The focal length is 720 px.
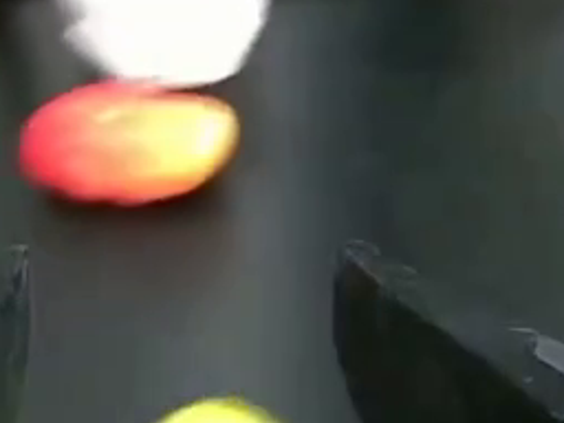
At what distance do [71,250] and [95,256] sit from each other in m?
0.015

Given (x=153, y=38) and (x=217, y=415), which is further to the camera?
(x=153, y=38)

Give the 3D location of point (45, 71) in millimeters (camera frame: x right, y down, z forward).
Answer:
(-162, -96, 469)

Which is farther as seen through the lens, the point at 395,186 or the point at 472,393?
the point at 395,186

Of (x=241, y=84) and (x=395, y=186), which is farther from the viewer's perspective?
(x=241, y=84)

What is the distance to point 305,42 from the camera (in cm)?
48.3

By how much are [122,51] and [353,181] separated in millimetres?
161

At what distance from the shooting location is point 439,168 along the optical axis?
1.390ft

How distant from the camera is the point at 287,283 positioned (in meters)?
0.380

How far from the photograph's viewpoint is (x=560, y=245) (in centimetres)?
39.6

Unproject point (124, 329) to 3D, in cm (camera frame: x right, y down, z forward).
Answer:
(-8.0, 6.0, 36.1)

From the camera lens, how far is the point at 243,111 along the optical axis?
0.447 m

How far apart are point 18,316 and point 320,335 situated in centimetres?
28.1

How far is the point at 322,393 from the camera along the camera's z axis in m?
0.348

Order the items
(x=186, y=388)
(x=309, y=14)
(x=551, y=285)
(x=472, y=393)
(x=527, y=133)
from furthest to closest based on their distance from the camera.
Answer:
(x=309, y=14) → (x=527, y=133) → (x=551, y=285) → (x=186, y=388) → (x=472, y=393)

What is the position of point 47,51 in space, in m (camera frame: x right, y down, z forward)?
(-0.164, -0.112, 0.480)

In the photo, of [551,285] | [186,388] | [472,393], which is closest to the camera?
[472,393]

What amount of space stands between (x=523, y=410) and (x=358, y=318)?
0.034m

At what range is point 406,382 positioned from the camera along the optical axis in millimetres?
90

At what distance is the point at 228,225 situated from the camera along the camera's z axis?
1.307 ft

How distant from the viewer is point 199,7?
1.347 feet

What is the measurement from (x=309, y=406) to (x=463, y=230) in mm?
127
